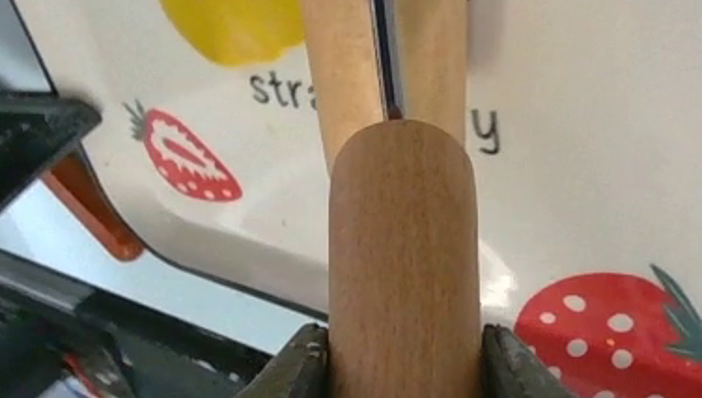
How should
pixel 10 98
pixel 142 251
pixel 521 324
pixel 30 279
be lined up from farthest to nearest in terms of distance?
pixel 30 279
pixel 142 251
pixel 10 98
pixel 521 324

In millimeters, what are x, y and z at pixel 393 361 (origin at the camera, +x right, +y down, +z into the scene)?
(6, 24, 117)

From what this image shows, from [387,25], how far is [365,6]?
1.5cm

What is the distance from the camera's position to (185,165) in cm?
37.7

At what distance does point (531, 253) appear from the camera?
26.6 cm

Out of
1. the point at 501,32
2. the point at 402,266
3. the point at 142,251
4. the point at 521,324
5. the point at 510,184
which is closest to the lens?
the point at 402,266

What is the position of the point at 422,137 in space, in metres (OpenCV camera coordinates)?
(0.014, -0.011, 0.149)

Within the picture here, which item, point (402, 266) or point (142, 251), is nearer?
point (402, 266)

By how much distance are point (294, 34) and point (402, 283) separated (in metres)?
0.170

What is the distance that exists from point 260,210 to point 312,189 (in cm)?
4.2

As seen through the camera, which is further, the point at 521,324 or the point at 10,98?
the point at 10,98

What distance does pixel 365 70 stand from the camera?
0.183 m

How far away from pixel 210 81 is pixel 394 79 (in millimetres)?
178

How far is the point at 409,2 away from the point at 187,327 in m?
0.360

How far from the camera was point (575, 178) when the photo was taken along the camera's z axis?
23.7 cm

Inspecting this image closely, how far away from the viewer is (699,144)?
0.205 m

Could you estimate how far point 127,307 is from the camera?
53.8cm

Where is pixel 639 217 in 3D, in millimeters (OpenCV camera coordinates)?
(85, 6, 229)

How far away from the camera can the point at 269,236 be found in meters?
0.365

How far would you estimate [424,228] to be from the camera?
13.5 cm

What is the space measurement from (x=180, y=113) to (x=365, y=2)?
0.649ft

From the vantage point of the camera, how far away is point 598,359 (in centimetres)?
27.2
